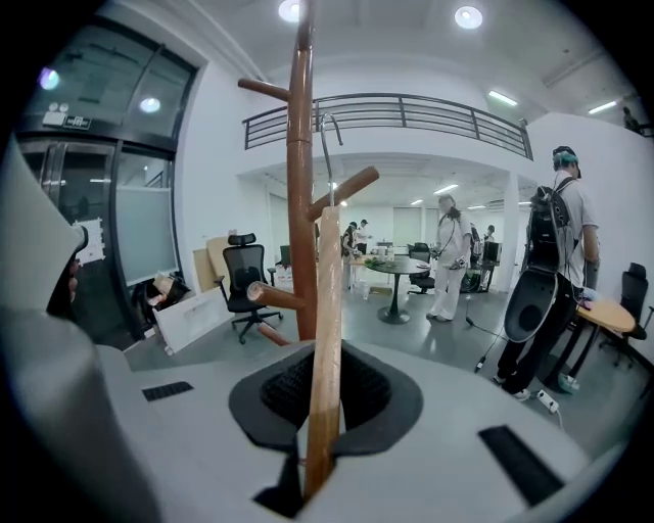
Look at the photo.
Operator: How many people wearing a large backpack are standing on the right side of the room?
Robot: One
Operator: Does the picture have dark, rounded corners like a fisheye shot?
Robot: Yes, the corners are dark
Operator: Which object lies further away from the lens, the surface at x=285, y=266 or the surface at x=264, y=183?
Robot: The surface at x=285, y=266.
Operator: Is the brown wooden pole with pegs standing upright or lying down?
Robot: Standing upright
